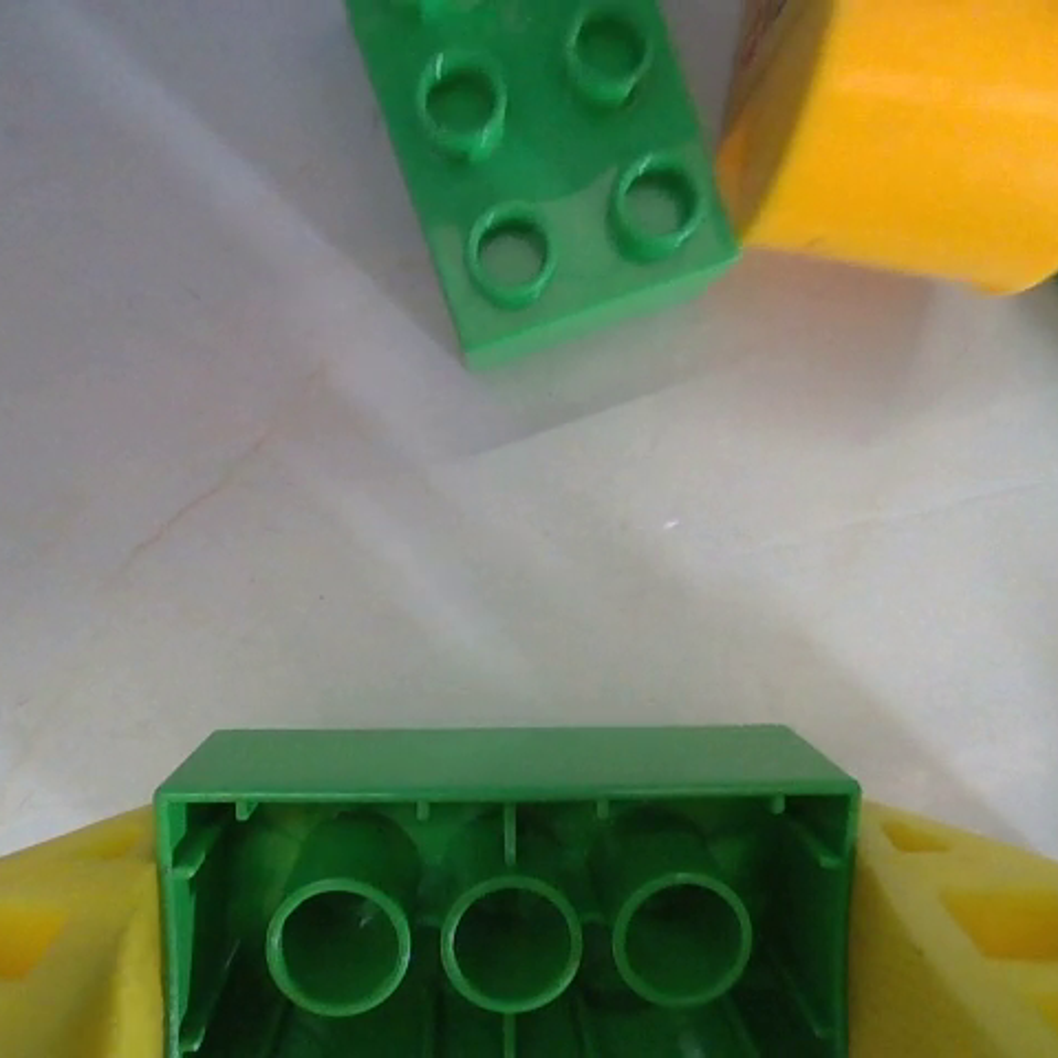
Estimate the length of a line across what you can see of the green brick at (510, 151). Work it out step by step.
Actual size ≈ 3.0 cm
Edges: (409, 187), (686, 91)
Size in the image = √((686 − 409)² + (187 − 91)²) = 293 px
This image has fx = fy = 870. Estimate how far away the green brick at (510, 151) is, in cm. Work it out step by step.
Distance from the camera = focal length × actual size ÷ size in the image = 870 × 3.0 ÷ 293 = 8.9 cm
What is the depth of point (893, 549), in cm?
11.3
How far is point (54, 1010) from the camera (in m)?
0.063
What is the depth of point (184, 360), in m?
0.110
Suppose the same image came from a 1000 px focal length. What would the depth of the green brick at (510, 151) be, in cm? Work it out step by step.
Distance from the camera = focal length × actual size ÷ size in the image = 1000 × 3.0 ÷ 293 = 10.2 cm
